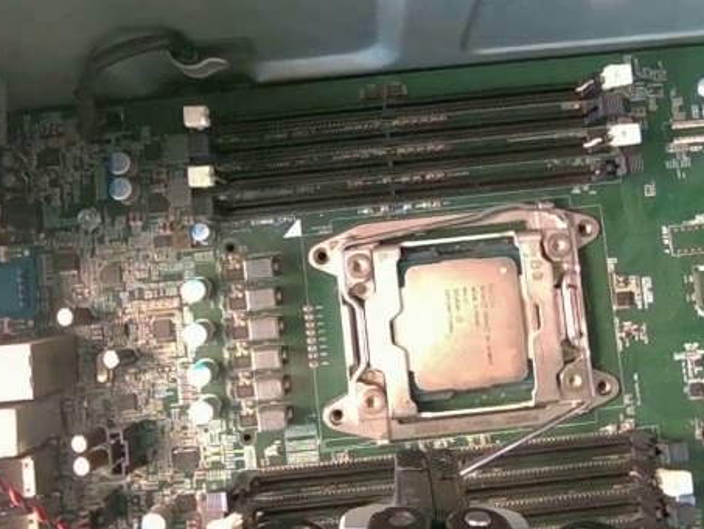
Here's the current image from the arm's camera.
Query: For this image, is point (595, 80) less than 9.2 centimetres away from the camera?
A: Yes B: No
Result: B
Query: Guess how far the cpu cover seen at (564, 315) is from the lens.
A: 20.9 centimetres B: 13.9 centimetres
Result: A
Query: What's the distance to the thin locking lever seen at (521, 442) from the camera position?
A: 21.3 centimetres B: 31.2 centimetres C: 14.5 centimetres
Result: A
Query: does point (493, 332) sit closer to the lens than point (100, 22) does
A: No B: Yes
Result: A
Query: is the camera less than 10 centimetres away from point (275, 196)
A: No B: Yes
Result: A
